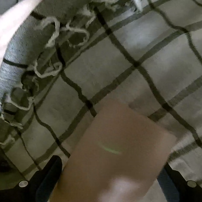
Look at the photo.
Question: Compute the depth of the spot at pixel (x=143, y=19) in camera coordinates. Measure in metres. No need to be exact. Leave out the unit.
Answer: 0.10

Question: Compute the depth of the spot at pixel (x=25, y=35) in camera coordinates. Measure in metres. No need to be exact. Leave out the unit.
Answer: 0.11

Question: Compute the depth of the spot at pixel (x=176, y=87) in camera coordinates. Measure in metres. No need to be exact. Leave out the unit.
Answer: 0.10

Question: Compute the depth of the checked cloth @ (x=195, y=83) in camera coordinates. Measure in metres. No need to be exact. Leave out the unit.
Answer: 0.09

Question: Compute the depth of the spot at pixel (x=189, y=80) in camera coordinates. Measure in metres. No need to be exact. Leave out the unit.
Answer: 0.10

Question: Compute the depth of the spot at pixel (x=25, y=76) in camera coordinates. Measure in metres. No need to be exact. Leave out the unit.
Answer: 0.12

